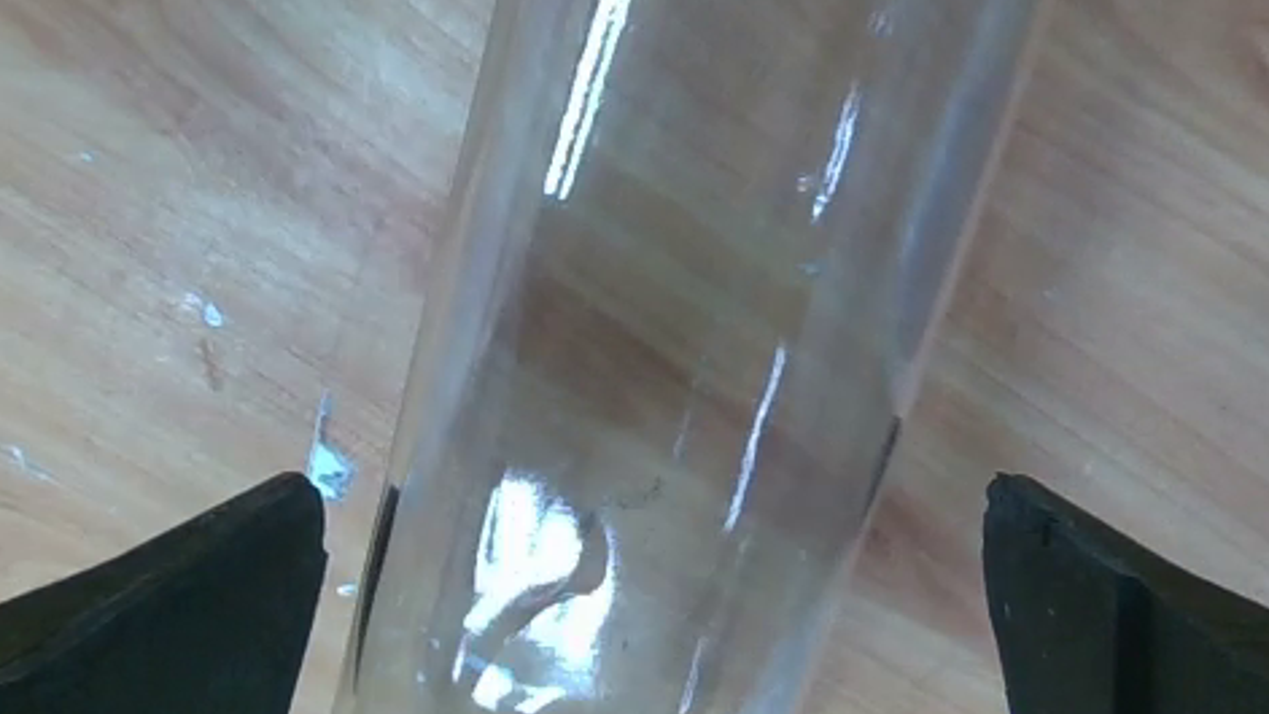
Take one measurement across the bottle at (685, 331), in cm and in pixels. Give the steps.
Real size ≈ 7.2 cm
Endpoints: (440, 267), (911, 391)
Apparent size = √((911 − 440)² + (391 − 267)²) = 487 px
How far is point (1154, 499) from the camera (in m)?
0.180
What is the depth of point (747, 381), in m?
0.175
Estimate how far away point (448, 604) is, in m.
0.182
